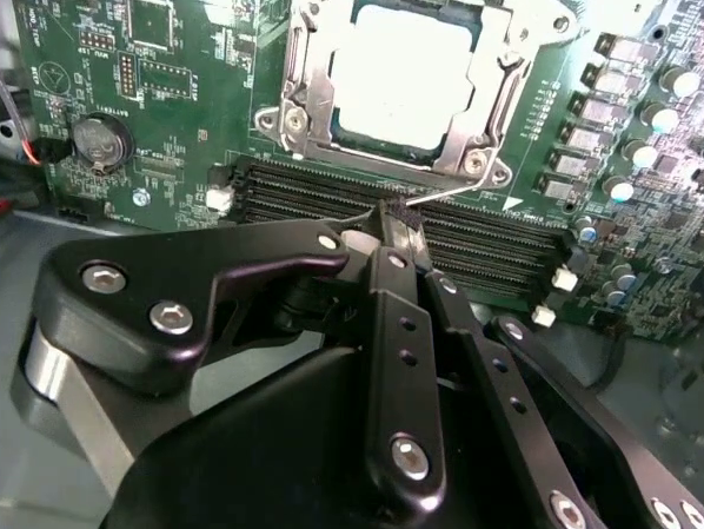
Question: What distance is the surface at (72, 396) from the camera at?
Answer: Roughly 2.8 inches.

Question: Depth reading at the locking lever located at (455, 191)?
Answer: Maybe 6.9 inches.

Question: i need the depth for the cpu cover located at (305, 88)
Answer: The cpu cover located at (305, 88) sits about 6.6 inches away.

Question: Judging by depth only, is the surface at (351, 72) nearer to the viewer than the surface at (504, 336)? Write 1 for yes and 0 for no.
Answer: 0

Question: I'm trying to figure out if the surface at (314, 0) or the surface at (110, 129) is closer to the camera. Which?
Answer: That's the surface at (314, 0).

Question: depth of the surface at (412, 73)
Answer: It's 6.2 inches away.

